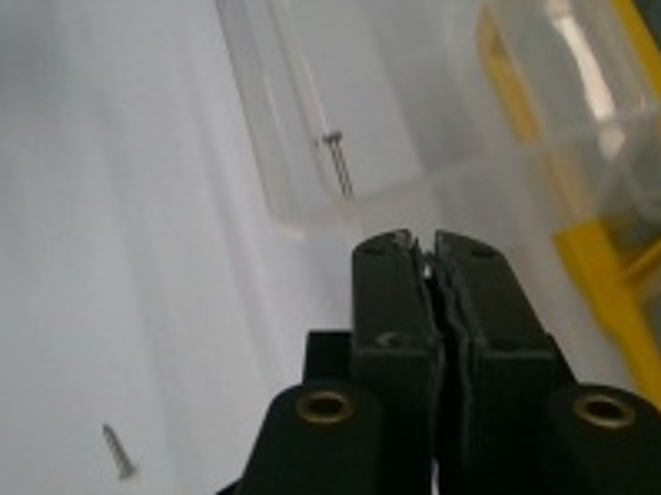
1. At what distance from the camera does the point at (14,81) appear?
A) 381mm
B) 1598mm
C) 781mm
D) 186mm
A
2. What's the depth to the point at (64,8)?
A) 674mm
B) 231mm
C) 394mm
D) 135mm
C
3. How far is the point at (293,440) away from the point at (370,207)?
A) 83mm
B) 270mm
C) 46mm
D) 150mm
A
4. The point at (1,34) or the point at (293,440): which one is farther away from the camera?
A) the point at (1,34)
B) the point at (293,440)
A
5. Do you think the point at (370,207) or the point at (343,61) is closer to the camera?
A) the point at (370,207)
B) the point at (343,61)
A
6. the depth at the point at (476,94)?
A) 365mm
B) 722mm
A
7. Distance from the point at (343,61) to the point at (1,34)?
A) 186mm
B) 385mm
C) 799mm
A
